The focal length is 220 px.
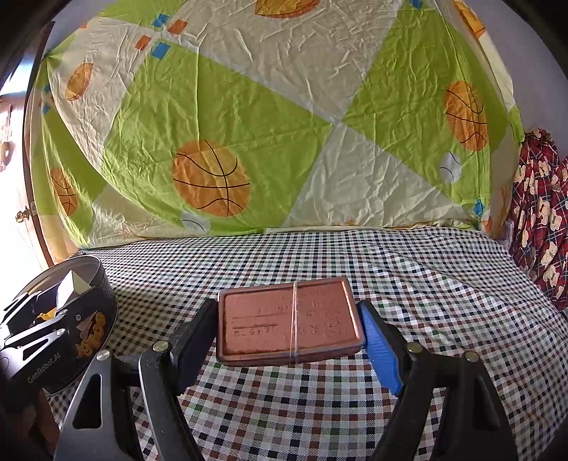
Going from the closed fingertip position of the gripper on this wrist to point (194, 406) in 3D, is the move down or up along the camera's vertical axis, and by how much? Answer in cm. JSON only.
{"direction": "down", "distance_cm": 9.9}

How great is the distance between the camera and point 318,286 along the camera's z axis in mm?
114

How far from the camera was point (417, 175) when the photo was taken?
1.158ft

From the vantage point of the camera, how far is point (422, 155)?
1.101 feet

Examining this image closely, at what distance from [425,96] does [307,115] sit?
9.62 inches

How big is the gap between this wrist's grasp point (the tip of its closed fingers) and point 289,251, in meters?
0.242

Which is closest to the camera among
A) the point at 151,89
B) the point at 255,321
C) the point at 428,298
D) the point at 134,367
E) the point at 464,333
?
the point at 134,367

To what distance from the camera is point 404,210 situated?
0.386 meters

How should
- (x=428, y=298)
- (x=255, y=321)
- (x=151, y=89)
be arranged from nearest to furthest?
(x=255, y=321) → (x=428, y=298) → (x=151, y=89)

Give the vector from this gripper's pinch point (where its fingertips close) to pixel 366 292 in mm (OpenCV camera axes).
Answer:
(99, 24, 126)

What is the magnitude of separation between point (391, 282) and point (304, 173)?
23.2cm

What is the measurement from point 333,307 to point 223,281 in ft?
0.766

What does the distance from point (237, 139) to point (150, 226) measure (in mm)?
299

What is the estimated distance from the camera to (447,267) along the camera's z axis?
0.275 meters

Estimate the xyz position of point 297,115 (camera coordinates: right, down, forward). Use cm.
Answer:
(1.9, -21.9, 32.4)

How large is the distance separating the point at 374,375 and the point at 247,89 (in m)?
0.434

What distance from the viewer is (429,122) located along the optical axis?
30.5 cm

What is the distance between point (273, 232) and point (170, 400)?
1.310ft

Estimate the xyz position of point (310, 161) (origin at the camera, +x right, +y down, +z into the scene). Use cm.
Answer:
(4.2, -14.4, 36.1)

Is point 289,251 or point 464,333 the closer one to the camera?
point 464,333

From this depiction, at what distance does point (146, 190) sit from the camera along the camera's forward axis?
391 mm

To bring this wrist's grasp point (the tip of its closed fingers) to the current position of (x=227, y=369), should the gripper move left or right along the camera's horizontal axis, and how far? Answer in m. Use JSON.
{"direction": "left", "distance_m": 0.056}

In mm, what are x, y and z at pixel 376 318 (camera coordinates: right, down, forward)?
(42, 35, 91)

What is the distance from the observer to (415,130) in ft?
1.038

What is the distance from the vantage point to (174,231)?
18.06 inches

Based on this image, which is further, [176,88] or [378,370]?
[176,88]
